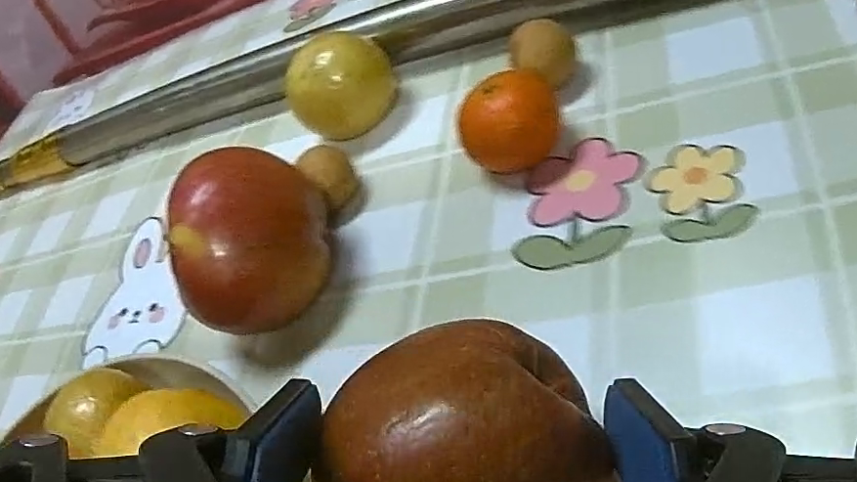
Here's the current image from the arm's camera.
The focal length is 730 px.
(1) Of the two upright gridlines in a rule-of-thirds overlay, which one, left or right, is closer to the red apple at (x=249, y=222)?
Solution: left
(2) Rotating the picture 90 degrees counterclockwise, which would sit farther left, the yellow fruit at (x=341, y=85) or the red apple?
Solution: the yellow fruit
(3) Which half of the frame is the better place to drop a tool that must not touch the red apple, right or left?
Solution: right
